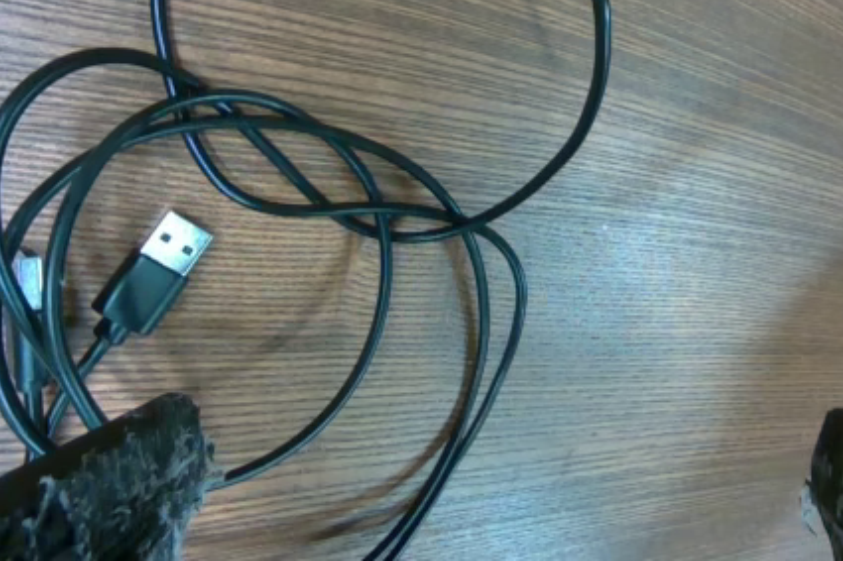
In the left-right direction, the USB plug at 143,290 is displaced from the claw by 91 mm left.
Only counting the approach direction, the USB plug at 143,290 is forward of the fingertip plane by 60 mm.
